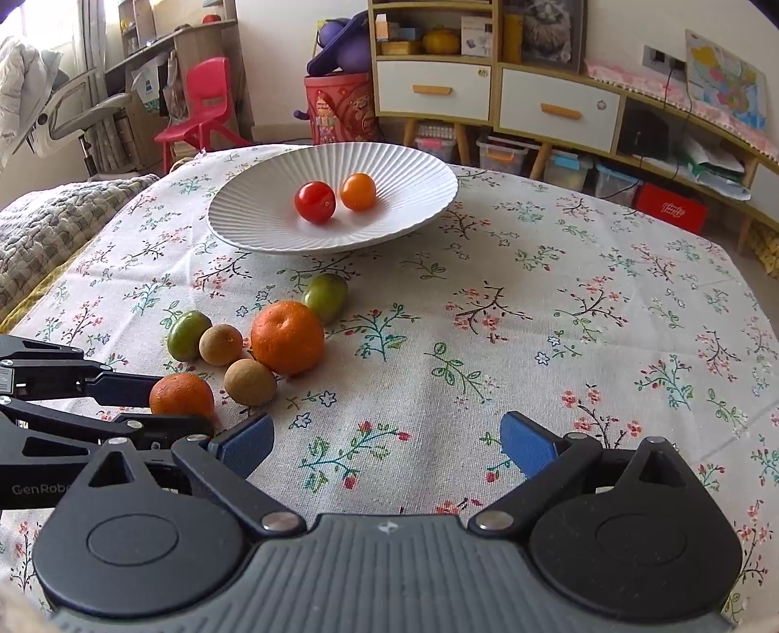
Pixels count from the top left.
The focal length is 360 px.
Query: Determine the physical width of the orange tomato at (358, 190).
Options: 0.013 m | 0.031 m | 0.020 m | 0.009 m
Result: 0.031 m
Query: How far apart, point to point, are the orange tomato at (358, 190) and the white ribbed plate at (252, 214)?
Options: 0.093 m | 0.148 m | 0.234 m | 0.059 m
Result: 0.093 m
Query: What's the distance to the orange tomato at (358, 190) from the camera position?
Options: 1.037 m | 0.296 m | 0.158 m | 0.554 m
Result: 0.296 m
